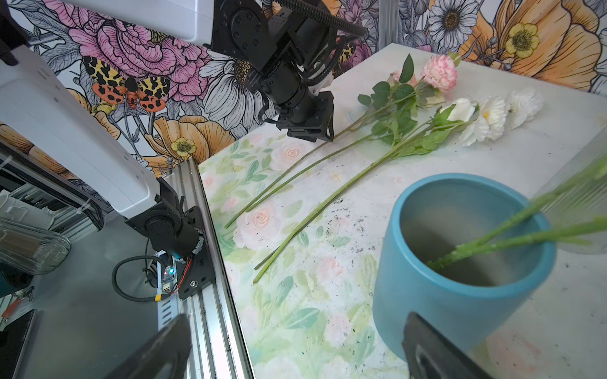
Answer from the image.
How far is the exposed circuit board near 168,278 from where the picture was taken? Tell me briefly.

It's 406 mm away.

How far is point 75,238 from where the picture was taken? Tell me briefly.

It's 585 mm away.

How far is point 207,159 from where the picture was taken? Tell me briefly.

It's 626 mm away.

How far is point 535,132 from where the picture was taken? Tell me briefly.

It's 388 mm away.

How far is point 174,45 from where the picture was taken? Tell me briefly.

It's 504 mm away.

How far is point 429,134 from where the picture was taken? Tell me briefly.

It's 421 mm away.

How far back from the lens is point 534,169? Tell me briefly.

Looks like 350 mm.

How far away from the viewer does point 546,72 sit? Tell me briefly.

Close to 469 mm.

